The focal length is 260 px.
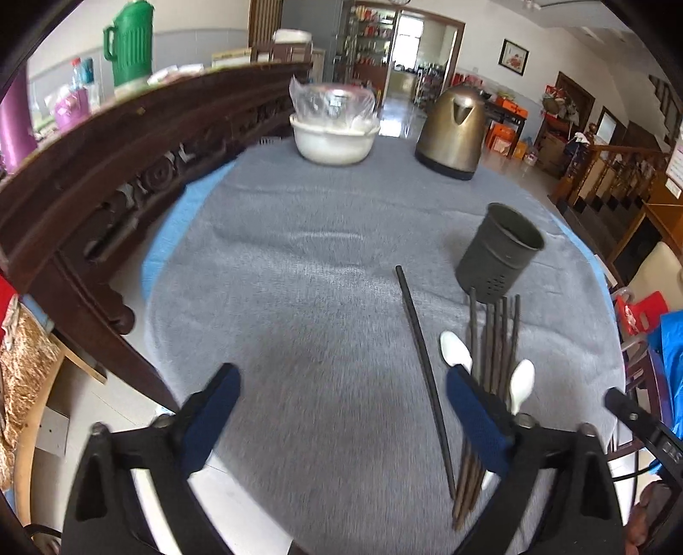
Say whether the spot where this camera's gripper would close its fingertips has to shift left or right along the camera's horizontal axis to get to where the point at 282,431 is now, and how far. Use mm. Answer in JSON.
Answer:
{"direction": "left", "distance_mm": 44}

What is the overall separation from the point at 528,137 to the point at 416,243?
480.8cm

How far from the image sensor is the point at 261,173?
40.5 cm

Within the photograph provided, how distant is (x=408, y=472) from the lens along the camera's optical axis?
0.538ft

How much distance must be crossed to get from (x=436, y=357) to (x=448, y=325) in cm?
4.2

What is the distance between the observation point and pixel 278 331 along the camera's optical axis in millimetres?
229

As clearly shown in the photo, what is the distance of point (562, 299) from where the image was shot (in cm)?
30.6

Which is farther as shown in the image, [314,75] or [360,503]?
[314,75]

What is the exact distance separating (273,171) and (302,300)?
28.4 cm

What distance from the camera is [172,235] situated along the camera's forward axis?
29.0 cm

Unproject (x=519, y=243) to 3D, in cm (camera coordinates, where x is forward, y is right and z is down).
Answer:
(21.3, 17.7, -4.9)

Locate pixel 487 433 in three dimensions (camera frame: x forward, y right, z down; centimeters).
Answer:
(6.7, 4.8, 4.5)

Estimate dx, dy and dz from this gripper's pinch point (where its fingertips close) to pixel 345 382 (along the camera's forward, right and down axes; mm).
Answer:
(77, 4, 39)

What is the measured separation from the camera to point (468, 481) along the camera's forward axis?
15.6cm

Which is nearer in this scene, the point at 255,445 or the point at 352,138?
the point at 255,445

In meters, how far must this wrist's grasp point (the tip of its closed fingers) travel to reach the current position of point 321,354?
0.094

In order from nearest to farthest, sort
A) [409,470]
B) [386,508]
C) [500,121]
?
[386,508] < [409,470] < [500,121]

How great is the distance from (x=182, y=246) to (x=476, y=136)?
0.596 meters

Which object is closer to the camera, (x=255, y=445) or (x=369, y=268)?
(x=255, y=445)

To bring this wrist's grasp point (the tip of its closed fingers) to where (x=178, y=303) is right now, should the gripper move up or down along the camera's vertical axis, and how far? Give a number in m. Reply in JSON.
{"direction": "up", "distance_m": 0.024}

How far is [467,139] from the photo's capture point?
0.448 meters

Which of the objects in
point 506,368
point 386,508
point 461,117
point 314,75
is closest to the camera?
point 386,508

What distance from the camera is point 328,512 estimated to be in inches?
5.52

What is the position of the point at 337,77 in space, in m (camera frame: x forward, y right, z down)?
(2.183, -0.035, -2.401)

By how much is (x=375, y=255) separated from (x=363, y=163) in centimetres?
26.7

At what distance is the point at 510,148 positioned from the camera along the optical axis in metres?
2.847

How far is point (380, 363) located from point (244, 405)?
12.0 centimetres
